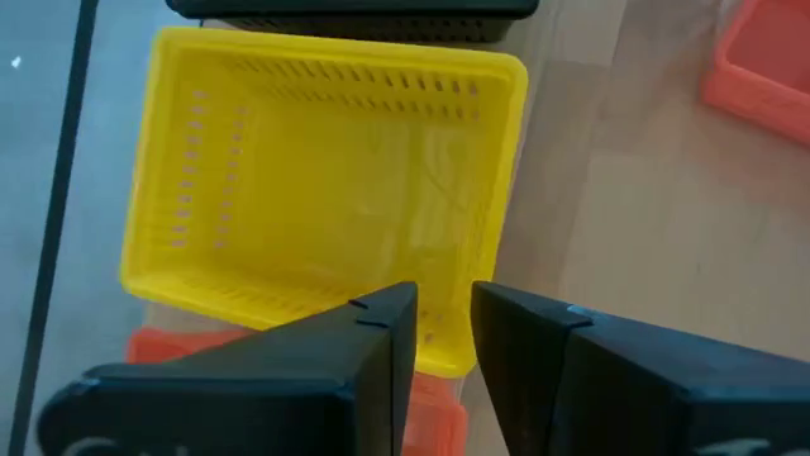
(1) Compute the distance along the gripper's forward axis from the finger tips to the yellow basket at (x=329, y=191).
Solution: Roughly 12.5 centimeters.
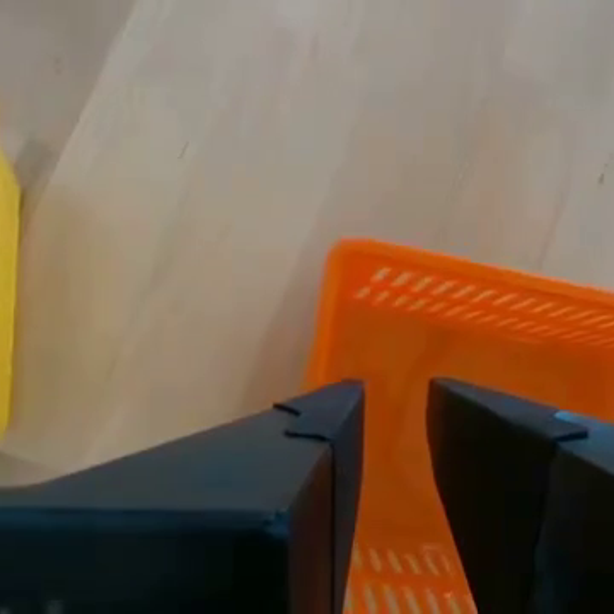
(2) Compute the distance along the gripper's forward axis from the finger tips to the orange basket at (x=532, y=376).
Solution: Roughly 10.5 centimeters.
